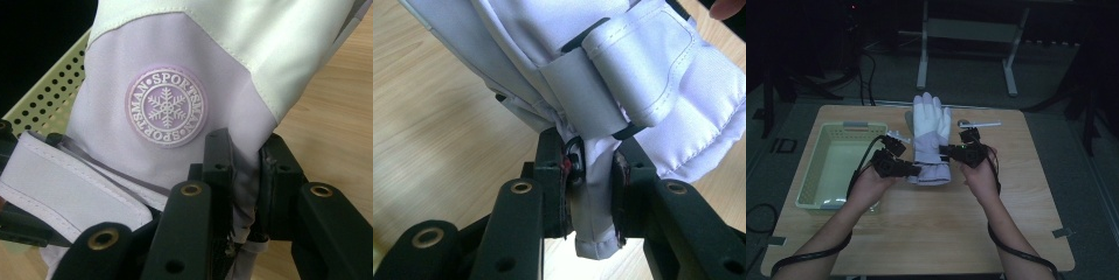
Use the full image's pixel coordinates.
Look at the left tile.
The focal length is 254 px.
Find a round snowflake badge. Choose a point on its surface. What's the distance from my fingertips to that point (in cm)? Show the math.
Where the fingertips would meet: pixel (236, 154), depth ≈ 11.2 cm
Round snowflake badge: pixel (167, 106), depth ≈ 9.2 cm
Ahead = object depth − fingertip depth = 9.2 − 11.2 = -2.0 cm
Right of the fingertips ≈ -2.7 cm
Down from the fingertips ≈ -1.9 cm
Straight-line distance = √(ahead² + right² + down²) = √((-2.0)² + (-2.7)² + (-1.9)²) = 3.9 cm
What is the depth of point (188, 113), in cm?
9.3
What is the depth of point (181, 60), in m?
0.090
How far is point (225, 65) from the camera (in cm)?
9.2
